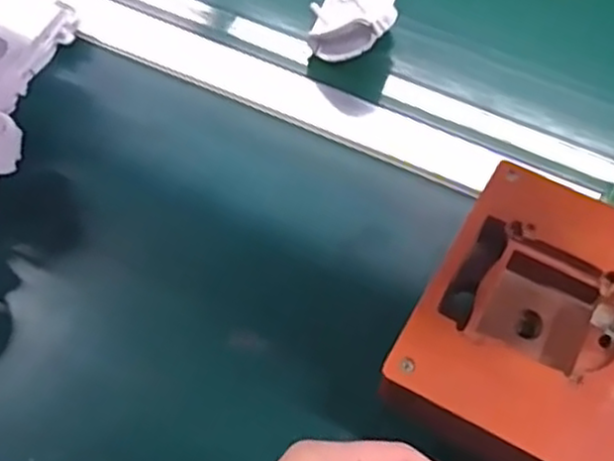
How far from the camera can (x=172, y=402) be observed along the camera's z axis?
0.43 m

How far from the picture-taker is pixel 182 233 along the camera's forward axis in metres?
0.47

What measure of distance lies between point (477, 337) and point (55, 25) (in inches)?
14.03

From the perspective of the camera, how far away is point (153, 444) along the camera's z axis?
1.373 feet

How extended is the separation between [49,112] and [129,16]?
0.342 feet

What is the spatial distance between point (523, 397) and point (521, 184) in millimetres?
121

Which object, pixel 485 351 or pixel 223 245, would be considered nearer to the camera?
pixel 485 351

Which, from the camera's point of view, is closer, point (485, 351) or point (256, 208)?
point (485, 351)

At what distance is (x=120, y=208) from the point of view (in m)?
0.48

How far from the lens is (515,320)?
39.1 centimetres

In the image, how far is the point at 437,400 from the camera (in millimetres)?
340

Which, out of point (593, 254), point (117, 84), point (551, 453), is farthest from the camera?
point (117, 84)

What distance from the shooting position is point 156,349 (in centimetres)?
44.1

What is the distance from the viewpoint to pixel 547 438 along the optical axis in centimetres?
33.1

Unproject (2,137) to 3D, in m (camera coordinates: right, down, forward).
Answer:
(-0.185, -0.057, 0.453)

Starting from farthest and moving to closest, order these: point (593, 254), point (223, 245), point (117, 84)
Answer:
point (117, 84)
point (223, 245)
point (593, 254)

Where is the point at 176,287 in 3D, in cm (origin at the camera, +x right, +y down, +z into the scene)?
(-8.1, 3.6, 45.7)

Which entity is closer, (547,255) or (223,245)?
(547,255)

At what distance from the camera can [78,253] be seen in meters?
0.47

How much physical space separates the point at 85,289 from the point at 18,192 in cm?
8.9

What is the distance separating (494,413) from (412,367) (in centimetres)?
4.6

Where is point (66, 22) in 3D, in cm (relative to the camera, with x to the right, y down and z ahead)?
(-16.7, -14.6, 51.6)

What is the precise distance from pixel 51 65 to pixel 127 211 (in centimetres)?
14.1
